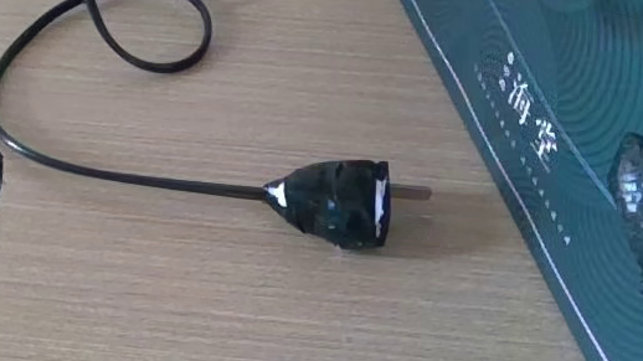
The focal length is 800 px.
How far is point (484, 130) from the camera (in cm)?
30.6
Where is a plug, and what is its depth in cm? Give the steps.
Position in the image: (332, 196)
Edges: (346, 160), (346, 248)
Size in pixels = 248 − 160 = 88 px
Real size ≈ 3.2 cm
Distance = focal length × real size / size in pixels = 800 × 3.2 / 88 = 29.1 cm
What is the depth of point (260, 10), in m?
0.382
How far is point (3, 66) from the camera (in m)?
0.352
